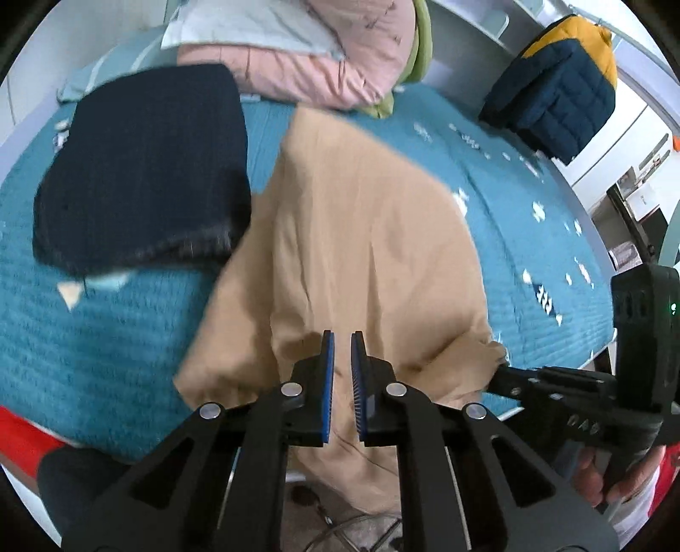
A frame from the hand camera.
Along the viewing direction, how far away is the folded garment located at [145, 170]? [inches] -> 7.1in.
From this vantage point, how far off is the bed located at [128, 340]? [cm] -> 16.9cm.
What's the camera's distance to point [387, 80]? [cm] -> 40.2cm.
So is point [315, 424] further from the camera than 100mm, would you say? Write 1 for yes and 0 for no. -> 0
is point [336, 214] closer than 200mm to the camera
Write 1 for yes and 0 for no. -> 1
